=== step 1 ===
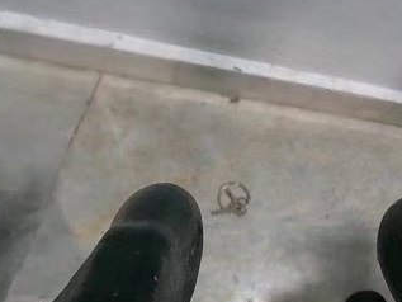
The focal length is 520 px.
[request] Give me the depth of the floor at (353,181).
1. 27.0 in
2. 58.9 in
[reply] 1.
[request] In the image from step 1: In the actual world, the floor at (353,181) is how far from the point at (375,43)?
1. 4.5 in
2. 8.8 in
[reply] 2.
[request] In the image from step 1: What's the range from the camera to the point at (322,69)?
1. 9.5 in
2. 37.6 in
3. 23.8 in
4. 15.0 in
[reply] 3.
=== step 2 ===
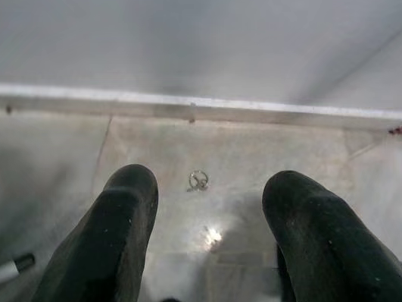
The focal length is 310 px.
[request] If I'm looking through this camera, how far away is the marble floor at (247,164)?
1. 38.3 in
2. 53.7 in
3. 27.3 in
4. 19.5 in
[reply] 3.
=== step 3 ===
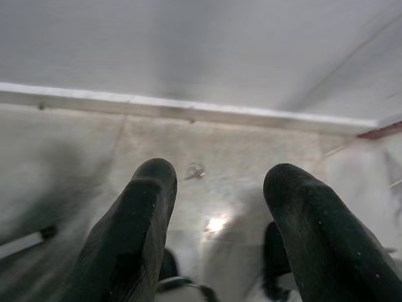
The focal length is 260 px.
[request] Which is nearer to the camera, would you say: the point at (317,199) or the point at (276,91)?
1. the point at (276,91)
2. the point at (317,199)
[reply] 2.
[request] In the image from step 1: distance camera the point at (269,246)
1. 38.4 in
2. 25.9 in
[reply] 2.
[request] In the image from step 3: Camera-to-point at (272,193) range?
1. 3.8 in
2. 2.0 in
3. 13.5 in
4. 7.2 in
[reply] 1.
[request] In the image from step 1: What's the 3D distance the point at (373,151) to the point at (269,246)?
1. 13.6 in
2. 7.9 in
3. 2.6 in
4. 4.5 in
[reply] 2.
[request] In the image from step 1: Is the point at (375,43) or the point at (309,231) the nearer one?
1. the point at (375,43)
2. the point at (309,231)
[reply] 1.
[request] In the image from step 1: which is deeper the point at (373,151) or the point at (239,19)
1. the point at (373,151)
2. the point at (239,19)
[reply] 1.
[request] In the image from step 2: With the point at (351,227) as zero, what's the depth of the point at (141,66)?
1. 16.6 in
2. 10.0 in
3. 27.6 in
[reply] 1.
